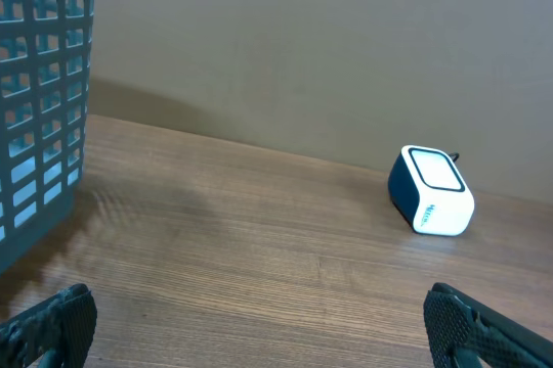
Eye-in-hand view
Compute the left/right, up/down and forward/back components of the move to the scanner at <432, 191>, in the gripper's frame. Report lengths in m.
right: 0.235 m, then down: 0.138 m, then forward: 0.336 m
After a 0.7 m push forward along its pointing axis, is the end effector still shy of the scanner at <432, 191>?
no
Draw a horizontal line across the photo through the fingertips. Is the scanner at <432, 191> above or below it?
above
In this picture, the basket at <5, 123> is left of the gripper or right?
left
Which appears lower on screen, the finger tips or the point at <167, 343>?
the point at <167, 343>
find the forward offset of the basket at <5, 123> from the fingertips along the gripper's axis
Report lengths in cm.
about 14.8 cm
